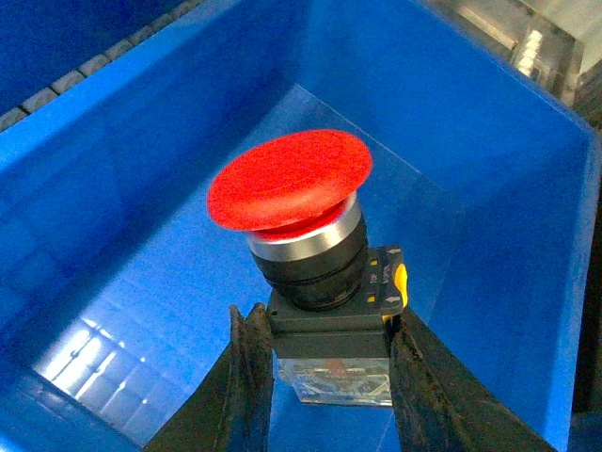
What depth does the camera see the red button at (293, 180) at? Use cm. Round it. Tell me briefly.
Roughly 8 cm from the viewpoint.

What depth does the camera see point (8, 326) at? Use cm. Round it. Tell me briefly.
Roughly 25 cm from the viewpoint.

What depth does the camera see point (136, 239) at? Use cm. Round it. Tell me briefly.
Roughly 33 cm from the viewpoint.

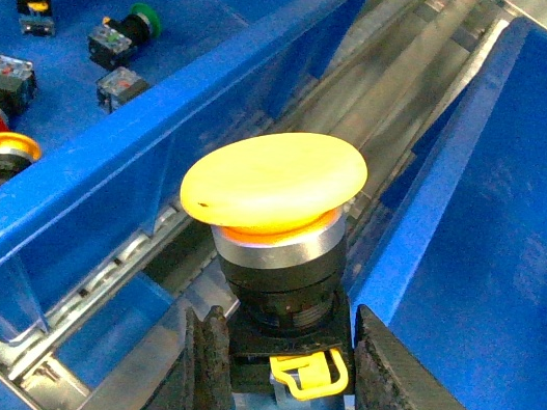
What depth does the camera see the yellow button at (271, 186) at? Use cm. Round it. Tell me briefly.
Roughly 8 cm from the viewpoint.

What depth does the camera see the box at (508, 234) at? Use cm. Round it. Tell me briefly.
Roughly 50 cm from the viewpoint.

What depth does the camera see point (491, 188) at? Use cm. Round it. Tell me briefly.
Roughly 51 cm from the viewpoint.

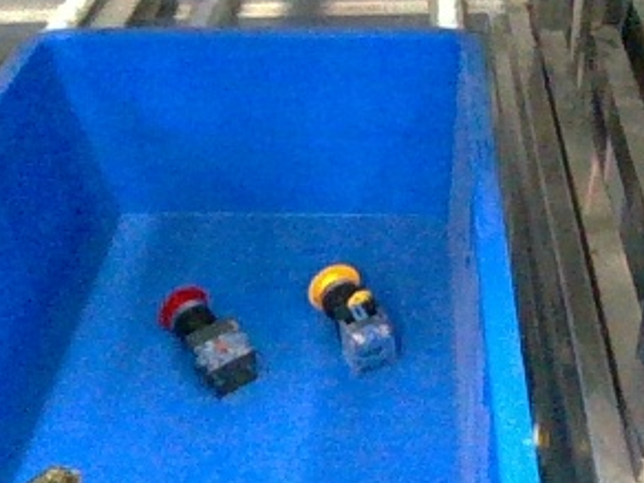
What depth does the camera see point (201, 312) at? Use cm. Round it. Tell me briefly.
Roughly 63 cm from the viewpoint.

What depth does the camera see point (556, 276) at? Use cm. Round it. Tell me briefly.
Roughly 60 cm from the viewpoint.

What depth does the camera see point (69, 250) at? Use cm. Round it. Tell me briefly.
Roughly 70 cm from the viewpoint.

